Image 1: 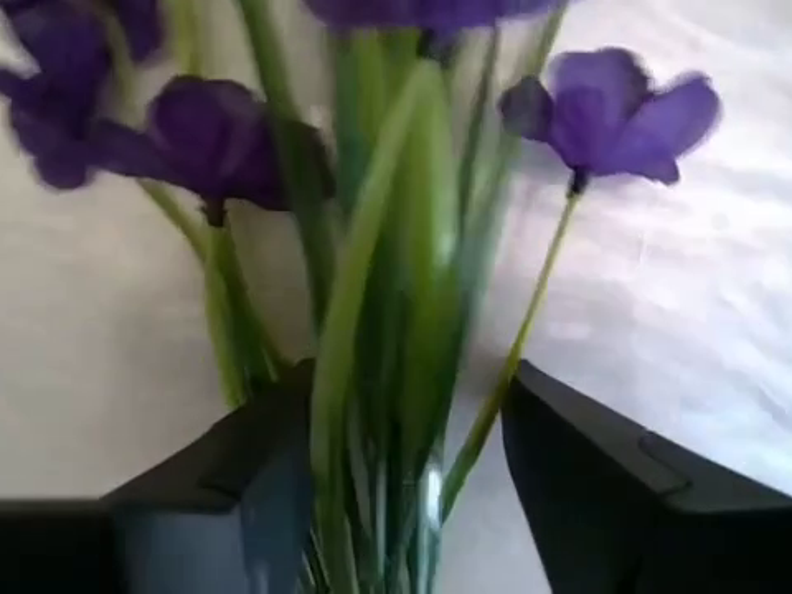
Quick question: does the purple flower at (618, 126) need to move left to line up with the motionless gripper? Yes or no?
yes

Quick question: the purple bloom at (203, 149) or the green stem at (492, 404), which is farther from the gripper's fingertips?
the purple bloom

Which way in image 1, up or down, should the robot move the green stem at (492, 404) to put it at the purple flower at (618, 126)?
up

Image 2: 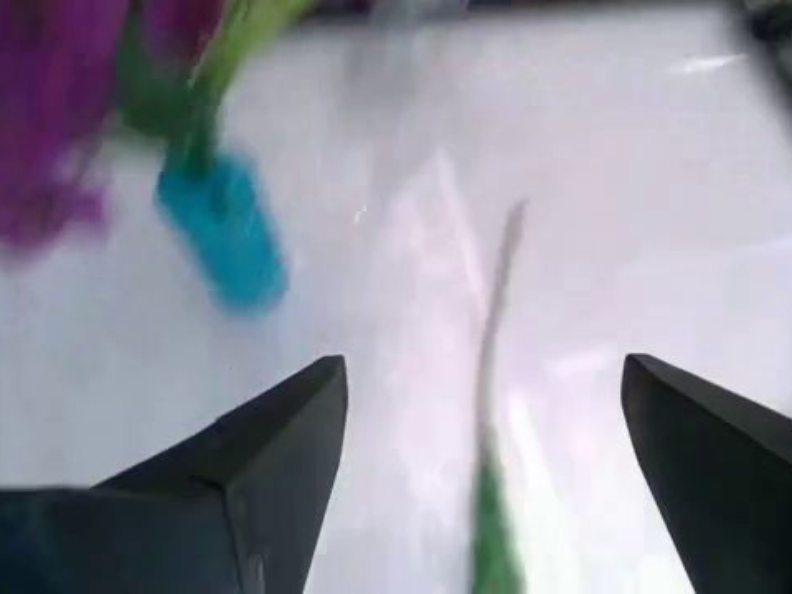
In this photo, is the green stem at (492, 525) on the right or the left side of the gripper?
right

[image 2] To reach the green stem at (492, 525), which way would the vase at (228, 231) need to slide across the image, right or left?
right

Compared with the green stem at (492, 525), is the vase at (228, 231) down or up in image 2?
up

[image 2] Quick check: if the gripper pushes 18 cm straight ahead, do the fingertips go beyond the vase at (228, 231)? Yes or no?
no

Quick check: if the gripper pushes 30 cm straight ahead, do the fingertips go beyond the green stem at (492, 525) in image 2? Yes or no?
yes

